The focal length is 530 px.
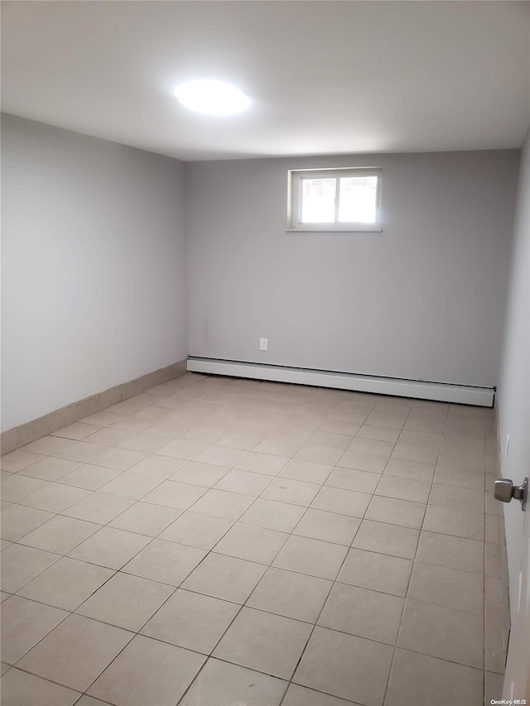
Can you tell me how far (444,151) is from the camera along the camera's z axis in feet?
14.2

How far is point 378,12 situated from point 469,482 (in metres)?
2.52

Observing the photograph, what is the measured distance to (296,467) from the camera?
3338mm

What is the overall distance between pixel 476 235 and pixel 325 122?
70.4 inches

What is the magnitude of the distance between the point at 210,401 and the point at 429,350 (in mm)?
1978

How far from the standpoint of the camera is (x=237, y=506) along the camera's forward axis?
2840mm

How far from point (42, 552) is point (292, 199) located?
373 cm

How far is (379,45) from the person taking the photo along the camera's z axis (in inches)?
76.5

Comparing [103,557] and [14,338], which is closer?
[103,557]

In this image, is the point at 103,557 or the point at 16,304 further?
the point at 16,304

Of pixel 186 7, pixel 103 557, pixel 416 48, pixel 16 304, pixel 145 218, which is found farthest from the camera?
pixel 145 218

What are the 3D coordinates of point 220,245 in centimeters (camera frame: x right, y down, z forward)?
(-44, -106, 525)

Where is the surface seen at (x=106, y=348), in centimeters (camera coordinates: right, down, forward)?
(-130, -3, 435)

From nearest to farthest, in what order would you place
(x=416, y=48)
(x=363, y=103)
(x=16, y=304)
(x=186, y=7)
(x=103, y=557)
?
(x=186, y=7), (x=416, y=48), (x=103, y=557), (x=363, y=103), (x=16, y=304)

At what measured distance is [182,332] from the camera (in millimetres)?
5488

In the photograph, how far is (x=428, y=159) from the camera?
4.41m

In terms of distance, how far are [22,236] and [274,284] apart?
93.1 inches

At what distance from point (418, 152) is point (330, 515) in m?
3.15

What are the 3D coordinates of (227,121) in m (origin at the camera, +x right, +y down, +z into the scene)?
(-0.23, -1.43, 3.28)

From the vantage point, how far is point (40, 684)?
1.71 metres

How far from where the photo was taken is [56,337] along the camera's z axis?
3803 mm

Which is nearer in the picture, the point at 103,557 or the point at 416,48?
the point at 416,48

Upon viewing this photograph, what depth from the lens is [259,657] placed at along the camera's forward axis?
183 centimetres
